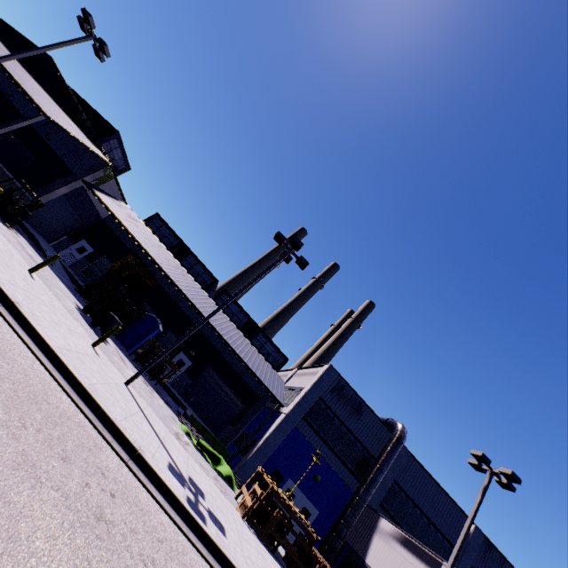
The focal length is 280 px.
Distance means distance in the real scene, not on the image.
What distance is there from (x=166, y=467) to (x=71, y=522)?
463 cm

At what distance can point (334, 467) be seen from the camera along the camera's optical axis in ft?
65.8

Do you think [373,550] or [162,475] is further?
[373,550]

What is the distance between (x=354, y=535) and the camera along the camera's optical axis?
721 inches

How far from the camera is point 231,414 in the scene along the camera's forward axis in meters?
26.2

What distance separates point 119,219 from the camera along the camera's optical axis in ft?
73.8

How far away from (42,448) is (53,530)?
1444 millimetres

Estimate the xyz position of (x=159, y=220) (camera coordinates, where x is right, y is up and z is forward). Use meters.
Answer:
(-14.52, 7.39, 33.06)

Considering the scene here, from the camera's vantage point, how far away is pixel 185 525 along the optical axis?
6.73 metres

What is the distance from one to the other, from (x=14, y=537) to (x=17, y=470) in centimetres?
98

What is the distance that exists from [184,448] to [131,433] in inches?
200

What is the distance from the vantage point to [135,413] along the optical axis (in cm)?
946

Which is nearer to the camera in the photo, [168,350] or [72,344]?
[72,344]

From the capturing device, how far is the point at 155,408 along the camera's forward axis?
45.6 feet

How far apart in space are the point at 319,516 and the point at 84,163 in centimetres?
3176

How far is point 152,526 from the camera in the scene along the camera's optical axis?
220 inches

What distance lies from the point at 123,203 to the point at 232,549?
2946cm

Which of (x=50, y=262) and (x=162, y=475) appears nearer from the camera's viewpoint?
(x=162, y=475)

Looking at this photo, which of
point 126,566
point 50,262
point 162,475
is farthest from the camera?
point 50,262

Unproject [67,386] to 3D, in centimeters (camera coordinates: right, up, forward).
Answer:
(-526, -248, 688)

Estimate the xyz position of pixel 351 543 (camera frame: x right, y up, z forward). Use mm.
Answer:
(4296, -16425, 17969)

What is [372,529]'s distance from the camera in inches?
698

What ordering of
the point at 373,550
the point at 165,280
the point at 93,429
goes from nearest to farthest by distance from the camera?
the point at 93,429 → the point at 373,550 → the point at 165,280
